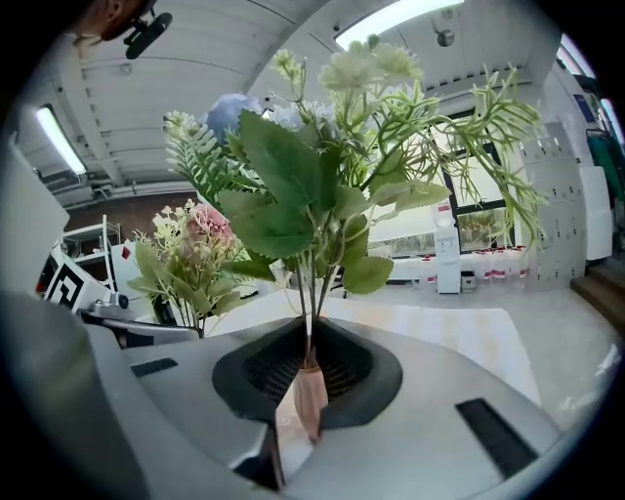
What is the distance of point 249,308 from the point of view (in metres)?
0.539

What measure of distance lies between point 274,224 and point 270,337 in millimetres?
71

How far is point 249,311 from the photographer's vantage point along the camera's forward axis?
510 millimetres

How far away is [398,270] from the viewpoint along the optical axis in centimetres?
209.6

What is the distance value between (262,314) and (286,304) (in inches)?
4.00

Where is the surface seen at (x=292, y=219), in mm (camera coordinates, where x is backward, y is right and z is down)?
(-96, -13, -19)

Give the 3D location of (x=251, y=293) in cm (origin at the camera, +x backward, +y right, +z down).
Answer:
(-302.2, -134.9, 100.6)

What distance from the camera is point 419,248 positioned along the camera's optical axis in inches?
84.23

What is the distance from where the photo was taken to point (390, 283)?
2231 millimetres

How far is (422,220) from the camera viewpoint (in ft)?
6.677

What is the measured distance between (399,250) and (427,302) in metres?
1.106

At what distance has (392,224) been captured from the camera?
7.971 ft

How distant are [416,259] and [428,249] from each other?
42.3 cm

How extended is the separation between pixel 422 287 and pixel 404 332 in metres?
2.027

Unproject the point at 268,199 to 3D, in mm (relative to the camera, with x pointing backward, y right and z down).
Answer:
(-97, -31, -33)

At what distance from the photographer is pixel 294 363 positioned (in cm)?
8.5

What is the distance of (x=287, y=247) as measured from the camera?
99mm
